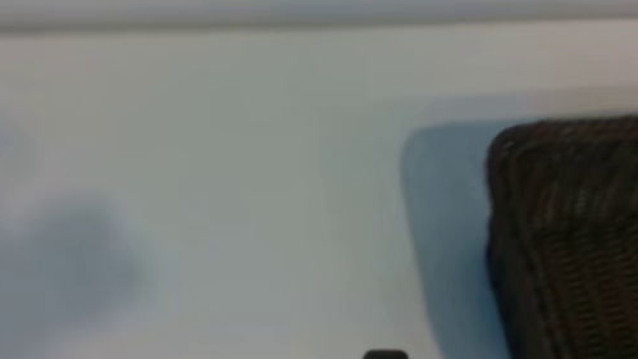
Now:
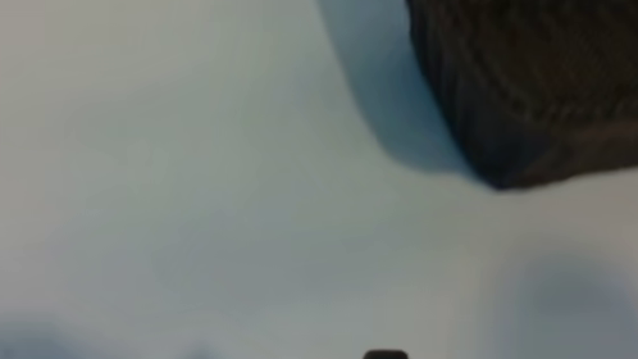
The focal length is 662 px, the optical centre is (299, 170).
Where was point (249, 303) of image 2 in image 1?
out of view
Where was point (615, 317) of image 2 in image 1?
out of view
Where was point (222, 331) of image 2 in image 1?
out of view
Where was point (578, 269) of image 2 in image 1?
out of view
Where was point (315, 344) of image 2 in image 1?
out of view
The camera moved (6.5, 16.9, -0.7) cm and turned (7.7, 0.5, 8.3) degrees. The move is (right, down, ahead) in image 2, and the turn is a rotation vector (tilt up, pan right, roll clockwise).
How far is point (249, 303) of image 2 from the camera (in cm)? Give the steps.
Match in image 1: out of view, so can't triangulate
Depth: about 36.4 cm
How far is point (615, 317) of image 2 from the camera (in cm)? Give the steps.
Match in image 1: out of view, so can't triangulate
Depth: about 38.2 cm
